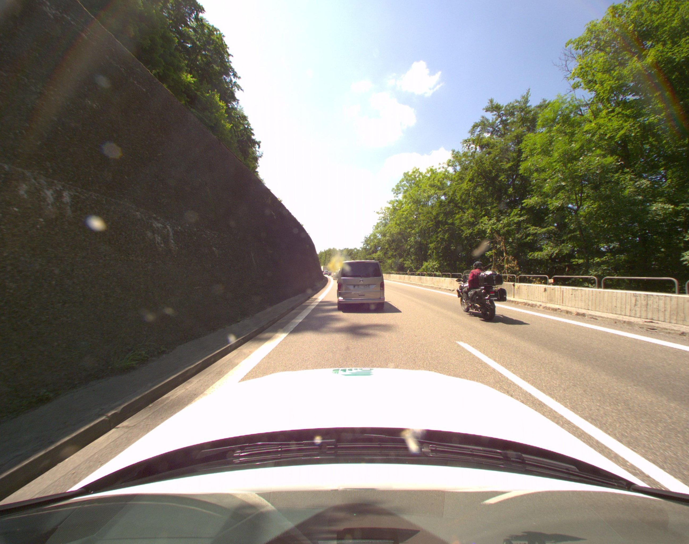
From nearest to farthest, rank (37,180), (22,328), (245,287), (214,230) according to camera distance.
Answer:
(22,328)
(37,180)
(214,230)
(245,287)

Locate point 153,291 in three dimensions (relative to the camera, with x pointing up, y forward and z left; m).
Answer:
(-0.38, 4.65, 3.53)

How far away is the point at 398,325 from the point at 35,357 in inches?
255

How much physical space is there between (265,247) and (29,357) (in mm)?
9535

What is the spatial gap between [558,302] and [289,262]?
13.3 metres

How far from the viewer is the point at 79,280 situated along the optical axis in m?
3.47

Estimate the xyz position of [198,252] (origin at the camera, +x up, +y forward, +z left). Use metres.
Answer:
(0.45, 6.43, 3.77)

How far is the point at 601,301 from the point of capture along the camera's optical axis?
8.12 meters

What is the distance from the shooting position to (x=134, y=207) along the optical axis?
4.85 m

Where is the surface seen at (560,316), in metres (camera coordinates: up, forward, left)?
(-1.43, 8.14, -6.66)

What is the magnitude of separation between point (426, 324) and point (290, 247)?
12.7 m

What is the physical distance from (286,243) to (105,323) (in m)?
13.5

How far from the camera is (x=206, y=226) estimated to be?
23.7ft

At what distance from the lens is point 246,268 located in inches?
357

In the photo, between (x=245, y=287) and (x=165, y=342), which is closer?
(x=165, y=342)

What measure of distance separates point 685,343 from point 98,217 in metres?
10.7

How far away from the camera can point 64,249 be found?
3400mm

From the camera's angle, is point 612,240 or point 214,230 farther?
point 612,240

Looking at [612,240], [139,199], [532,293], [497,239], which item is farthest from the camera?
[497,239]

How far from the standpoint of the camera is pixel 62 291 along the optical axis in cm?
324

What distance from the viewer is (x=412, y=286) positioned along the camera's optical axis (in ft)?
79.1

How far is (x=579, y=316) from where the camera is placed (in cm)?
798
